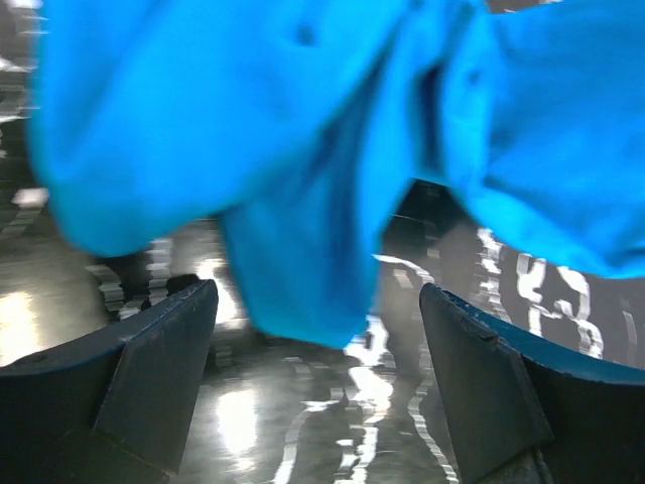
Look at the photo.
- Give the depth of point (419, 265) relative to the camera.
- 21.3 centimeters
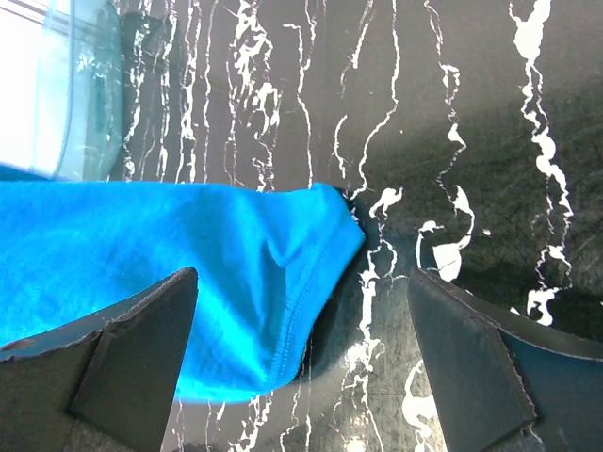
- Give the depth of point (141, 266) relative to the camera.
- 19.2 centimeters
